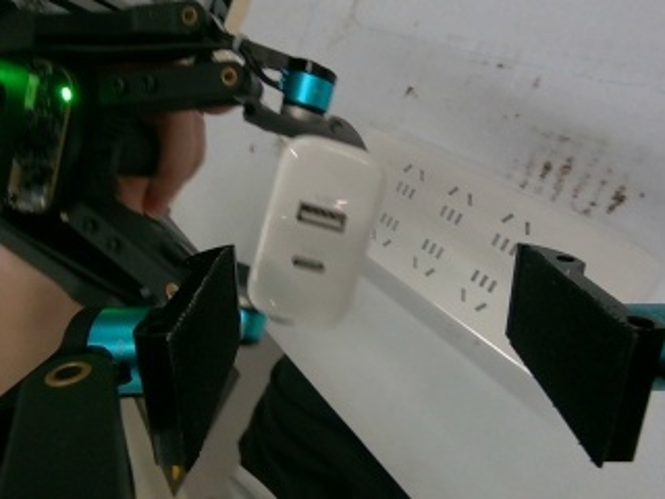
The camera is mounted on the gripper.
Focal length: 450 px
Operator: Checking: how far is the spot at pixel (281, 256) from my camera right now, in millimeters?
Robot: around 141mm
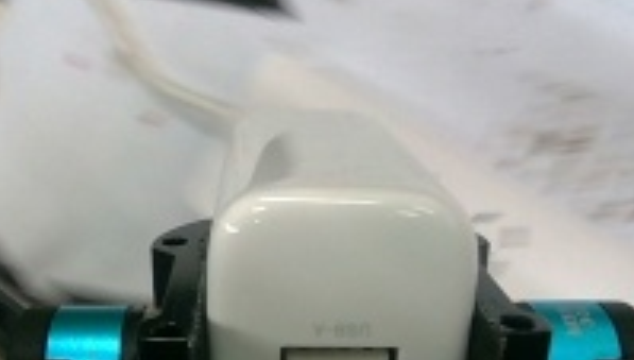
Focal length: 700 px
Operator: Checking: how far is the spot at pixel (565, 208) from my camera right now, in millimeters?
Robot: around 276mm
